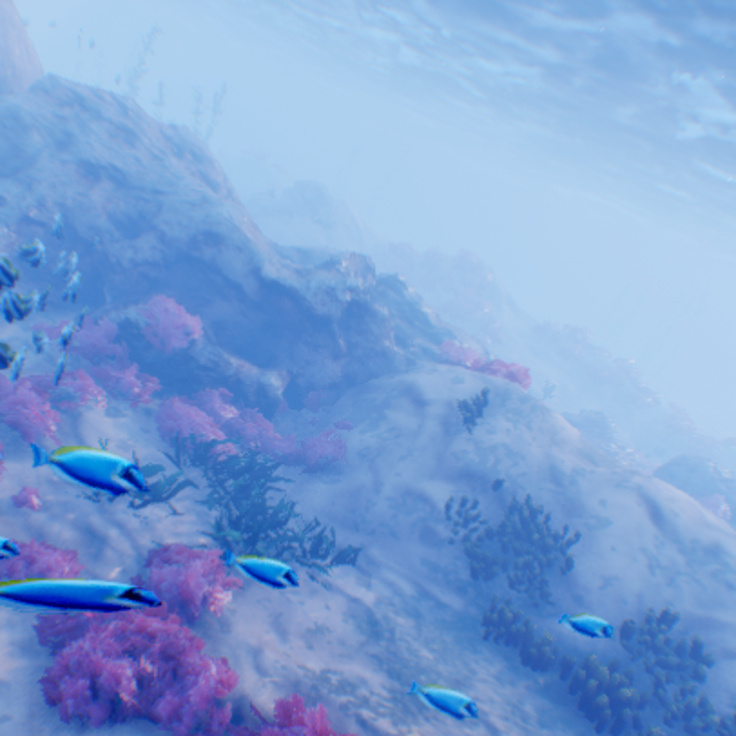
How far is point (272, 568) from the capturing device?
14.8ft

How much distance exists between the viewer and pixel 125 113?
17.0 meters

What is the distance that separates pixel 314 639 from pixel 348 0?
94.3 feet

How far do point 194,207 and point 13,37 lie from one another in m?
8.14

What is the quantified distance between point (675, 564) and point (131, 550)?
9.88m

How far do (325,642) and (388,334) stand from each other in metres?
9.48

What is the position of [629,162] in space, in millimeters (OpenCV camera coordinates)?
(15327, -11906, 36627)

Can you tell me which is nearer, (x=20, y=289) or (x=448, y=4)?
(x=20, y=289)

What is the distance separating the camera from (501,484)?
12621mm

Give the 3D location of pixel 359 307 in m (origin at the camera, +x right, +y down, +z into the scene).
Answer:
(-0.27, -1.54, 15.68)

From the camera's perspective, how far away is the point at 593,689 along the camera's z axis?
8.74 m

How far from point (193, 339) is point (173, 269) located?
9.56 feet

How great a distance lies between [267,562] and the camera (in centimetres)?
449

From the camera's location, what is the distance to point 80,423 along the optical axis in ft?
35.5

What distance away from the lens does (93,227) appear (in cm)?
1445

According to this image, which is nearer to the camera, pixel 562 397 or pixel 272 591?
pixel 272 591

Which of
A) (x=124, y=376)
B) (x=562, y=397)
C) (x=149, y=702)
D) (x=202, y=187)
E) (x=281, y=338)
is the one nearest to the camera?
(x=149, y=702)

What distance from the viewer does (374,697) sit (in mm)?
7417

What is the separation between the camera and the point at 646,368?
62.2 metres

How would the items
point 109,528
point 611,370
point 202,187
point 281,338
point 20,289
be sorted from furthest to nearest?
point 611,370 → point 202,187 → point 281,338 → point 20,289 → point 109,528

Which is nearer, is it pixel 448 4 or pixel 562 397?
pixel 448 4

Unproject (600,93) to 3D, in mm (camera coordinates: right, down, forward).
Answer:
(9409, -11045, 25529)

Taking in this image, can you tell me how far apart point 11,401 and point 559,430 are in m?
11.5
